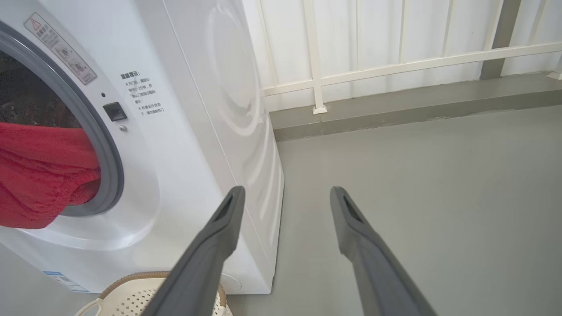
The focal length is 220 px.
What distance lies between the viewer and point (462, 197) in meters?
0.622

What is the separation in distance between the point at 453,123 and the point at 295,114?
0.761 metres

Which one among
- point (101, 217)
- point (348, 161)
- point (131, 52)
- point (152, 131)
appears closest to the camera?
point (131, 52)

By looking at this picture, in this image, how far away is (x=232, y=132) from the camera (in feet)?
1.213

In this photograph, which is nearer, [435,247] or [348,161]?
[435,247]

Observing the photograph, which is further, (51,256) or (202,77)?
(51,256)

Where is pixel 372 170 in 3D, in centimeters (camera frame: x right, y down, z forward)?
(34.7, -2.0, 80.3)

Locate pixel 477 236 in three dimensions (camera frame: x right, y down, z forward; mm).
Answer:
(494, 151, 517)

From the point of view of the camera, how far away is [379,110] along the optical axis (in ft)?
3.433

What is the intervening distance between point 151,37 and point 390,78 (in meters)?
1.280

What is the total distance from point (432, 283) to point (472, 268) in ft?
0.331

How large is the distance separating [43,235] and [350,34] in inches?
50.90

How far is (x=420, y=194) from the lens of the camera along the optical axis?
26.14 inches

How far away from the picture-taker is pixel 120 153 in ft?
0.997

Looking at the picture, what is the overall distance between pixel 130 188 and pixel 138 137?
110mm

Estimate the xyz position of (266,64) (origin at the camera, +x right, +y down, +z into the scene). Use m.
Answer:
(-0.071, -0.587, 1.124)

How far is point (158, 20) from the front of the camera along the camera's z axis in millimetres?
209

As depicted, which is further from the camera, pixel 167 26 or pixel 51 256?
pixel 51 256

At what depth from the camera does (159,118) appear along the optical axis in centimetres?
24.3

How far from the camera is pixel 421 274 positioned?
47.8 centimetres

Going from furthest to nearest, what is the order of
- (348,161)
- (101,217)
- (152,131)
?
1. (348,161)
2. (101,217)
3. (152,131)

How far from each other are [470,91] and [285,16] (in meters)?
0.968

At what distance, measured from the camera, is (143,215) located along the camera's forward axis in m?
0.375
